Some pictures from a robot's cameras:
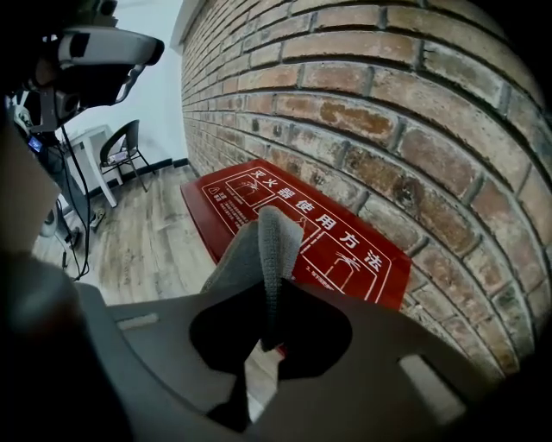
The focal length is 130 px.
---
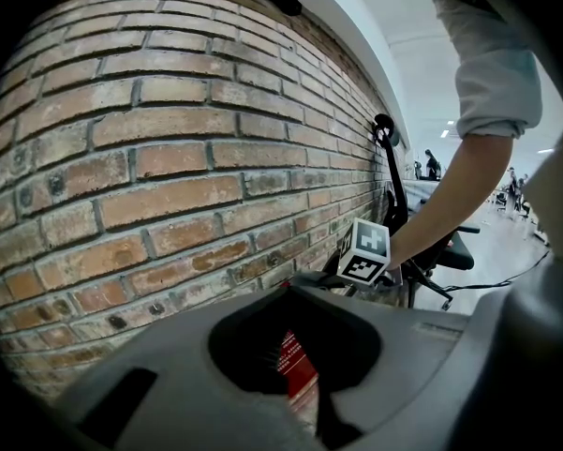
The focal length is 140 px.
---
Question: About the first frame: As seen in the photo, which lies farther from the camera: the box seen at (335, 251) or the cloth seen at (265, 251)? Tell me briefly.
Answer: My answer is the box.

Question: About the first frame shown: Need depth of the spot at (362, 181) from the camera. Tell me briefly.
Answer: Roughly 17.5 cm from the viewpoint.

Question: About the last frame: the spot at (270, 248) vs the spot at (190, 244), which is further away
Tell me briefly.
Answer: My answer is the spot at (270, 248).

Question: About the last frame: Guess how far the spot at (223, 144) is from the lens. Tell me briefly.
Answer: Around 21.4 cm.

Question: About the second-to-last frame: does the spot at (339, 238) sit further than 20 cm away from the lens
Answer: No.

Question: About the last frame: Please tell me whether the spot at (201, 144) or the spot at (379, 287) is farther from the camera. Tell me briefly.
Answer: The spot at (379, 287) is deeper.

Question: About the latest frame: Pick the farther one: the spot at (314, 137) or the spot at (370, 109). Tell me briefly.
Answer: The spot at (370, 109) is the more distant one.

